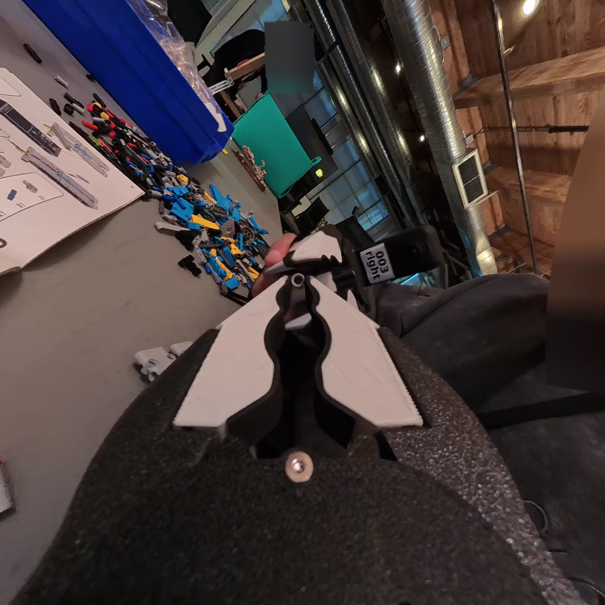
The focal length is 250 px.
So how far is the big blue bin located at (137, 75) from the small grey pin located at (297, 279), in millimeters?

Estimated: 437 millimeters.

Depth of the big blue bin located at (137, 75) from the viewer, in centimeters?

I'd estimate 35.4 centimeters.

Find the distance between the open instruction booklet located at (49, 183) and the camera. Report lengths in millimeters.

Depth: 178 millimeters.

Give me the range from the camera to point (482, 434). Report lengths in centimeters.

Roughly 6.2 centimeters.

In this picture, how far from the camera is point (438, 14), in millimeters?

It's roughly 3064 millimeters from the lens.

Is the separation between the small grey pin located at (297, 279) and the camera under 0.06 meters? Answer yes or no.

no

